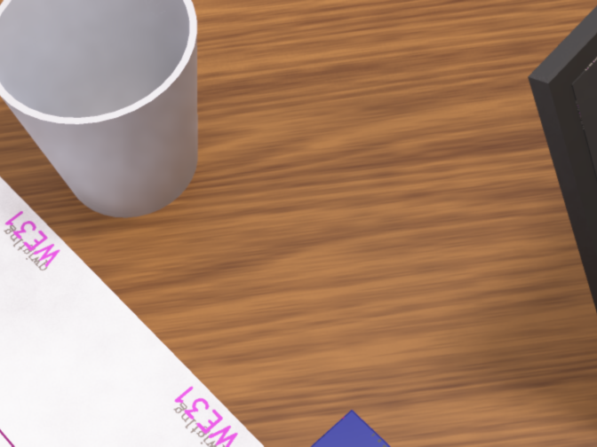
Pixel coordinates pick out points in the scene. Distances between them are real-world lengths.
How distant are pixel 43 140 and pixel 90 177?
0.031m

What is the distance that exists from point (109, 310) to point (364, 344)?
11.5 centimetres

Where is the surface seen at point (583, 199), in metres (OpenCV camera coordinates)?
(0.094, -0.008, 0.439)

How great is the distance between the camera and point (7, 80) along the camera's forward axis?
0.567 m

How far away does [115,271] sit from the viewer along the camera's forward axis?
603mm

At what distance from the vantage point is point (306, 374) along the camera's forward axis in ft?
1.866

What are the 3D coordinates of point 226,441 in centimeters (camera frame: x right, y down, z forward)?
(-3.0, 9.1, 55.5)

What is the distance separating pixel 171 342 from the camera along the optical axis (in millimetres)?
582

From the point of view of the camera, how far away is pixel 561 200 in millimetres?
603

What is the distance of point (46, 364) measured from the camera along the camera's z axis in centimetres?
58.1

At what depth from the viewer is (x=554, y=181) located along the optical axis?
609mm

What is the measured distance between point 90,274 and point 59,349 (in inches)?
1.53

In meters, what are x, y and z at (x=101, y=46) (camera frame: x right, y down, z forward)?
(-0.091, -0.082, 0.613)

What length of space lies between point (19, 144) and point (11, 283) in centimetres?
7.8

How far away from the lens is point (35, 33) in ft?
1.928

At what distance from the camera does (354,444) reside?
0.470 m
